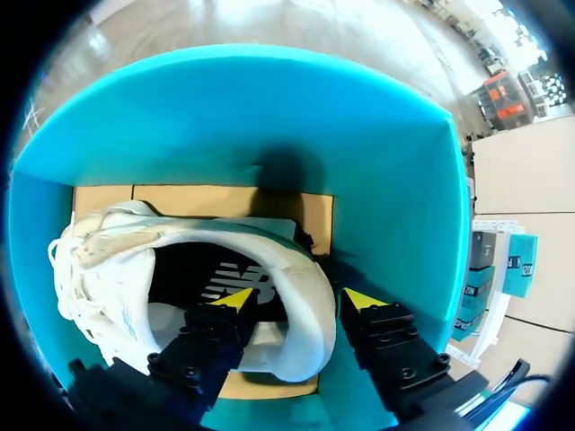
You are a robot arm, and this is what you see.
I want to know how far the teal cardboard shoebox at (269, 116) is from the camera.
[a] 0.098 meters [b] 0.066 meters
b

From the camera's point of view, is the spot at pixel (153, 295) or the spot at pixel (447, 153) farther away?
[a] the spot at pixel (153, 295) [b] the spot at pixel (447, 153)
a

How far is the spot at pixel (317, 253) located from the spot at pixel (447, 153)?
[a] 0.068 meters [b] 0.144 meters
b

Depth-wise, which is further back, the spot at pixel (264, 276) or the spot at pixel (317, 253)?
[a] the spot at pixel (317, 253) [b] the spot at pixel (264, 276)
a

